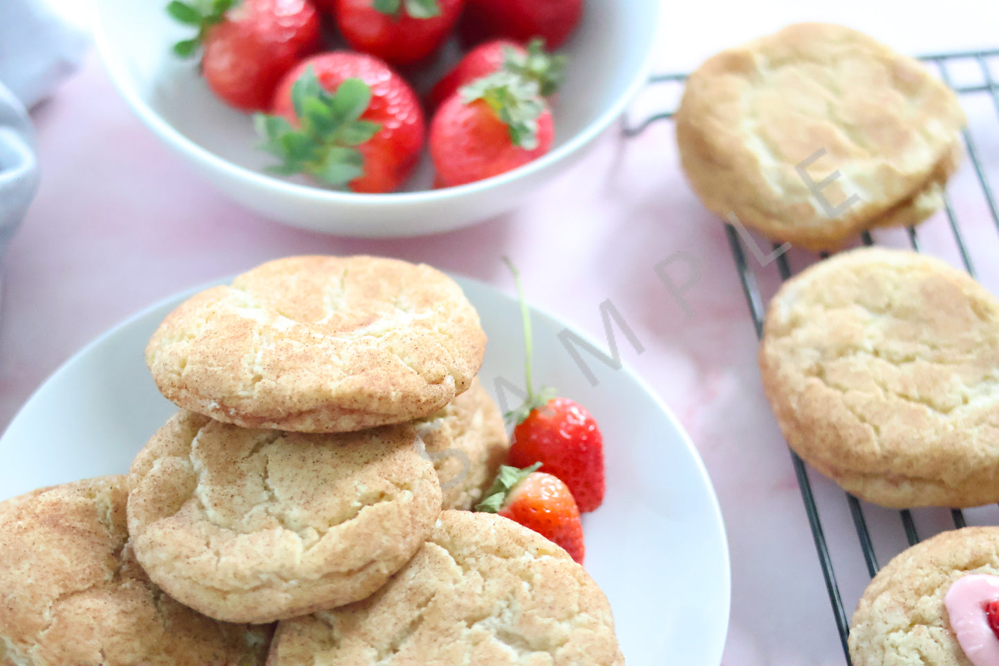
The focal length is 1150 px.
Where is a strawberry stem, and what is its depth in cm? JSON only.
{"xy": [529, 357], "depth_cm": 32.0}
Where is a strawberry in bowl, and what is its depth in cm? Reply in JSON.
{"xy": [346, 123], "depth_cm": 33.0}
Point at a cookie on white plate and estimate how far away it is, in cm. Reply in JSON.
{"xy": [320, 346], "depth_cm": 27.1}
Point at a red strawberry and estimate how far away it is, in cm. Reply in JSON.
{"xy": [558, 434], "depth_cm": 31.0}
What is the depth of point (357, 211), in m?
0.328
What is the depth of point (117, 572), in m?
0.278
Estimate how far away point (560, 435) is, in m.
0.310
